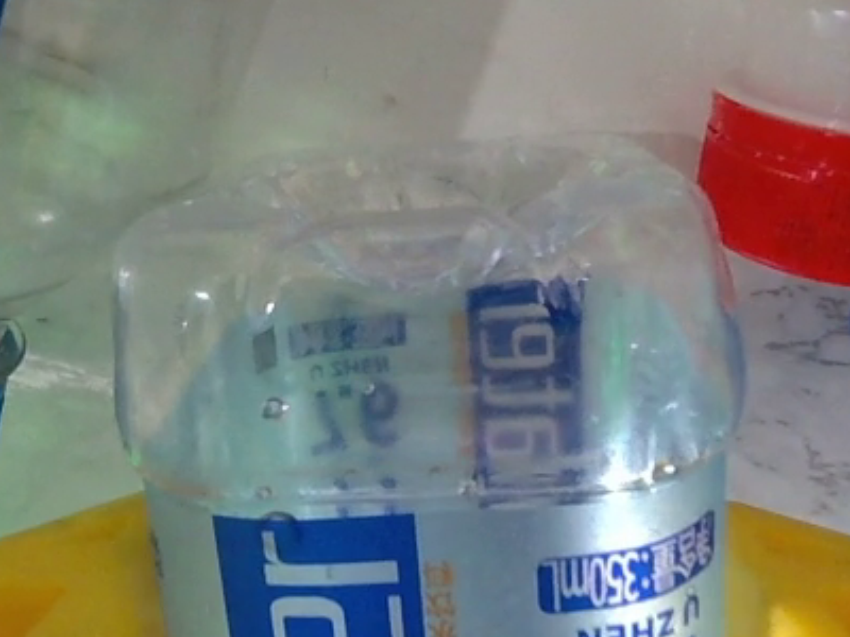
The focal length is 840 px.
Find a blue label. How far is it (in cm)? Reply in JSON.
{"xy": [324, 593], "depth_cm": 6.4}
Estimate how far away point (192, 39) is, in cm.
11.5
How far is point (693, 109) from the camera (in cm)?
11.3
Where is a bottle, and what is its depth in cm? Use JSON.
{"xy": [432, 381], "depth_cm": 6.3}
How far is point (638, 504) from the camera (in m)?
0.064
